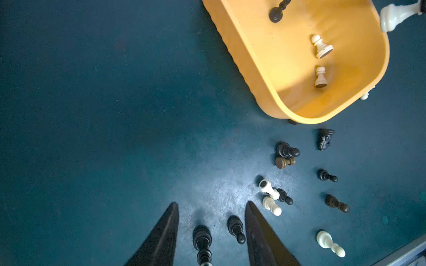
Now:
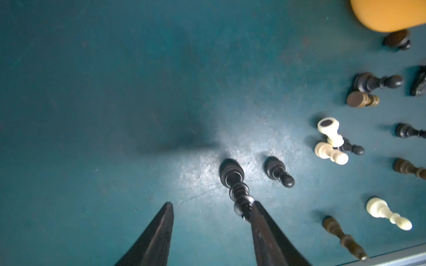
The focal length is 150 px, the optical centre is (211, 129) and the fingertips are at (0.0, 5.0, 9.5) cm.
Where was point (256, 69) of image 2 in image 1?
[206, 155]
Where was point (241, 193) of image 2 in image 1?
[204, 259]
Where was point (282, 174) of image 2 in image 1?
[237, 232]
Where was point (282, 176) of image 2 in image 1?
[237, 234]
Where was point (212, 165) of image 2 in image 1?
[186, 234]
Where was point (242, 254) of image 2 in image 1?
out of view
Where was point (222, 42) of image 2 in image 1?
[179, 143]
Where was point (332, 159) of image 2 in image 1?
[272, 211]
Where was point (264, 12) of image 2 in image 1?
[204, 119]
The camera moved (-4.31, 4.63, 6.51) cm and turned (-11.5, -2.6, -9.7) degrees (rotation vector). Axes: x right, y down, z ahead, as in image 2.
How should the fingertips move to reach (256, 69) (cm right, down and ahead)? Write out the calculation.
In image 1: (206, 155)
Lens distortion: small, but non-square pixels can throw off triangulation
Estimated depth: about 14.5 cm
Right of the camera: about 4.4 cm
Down from the camera: about -5.4 cm
From the fingertips = (right, down, depth) - fingertips = (4.4, -5.4, 14.5) - (0.0, 5.0, 9.5) = (4.4, -10.4, 5.0) cm
Between the fingers? no
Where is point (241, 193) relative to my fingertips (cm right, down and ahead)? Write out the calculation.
In image 1: (204, 259)
Lens distortion: small
With the camera's turn undone = (204, 259) rotated by (11.5, 2.6, 9.7) degrees = (195, 211)
Disparity in x = 195 - 241 = -46 px
Pixels from centre = 195 - 211 = -16 px
Depth = (focal length * move right - pixels from centre * move ahead) / disparity = (150 * (-4.31) - (-16) * 6.51) / (-46) = (-646.5 - (-104.16)) / (-46) = -542.34 / (-46) = 11.8 cm
Right of the camera: about 2.4 cm
Down from the camera: about 4.7 cm
From the fingertips = (right, down, depth) - fingertips = (2.4, 4.7, 11.8) - (0.0, 5.0, 9.5) = (2.4, -0.3, 2.3) cm
Between the fingers? no
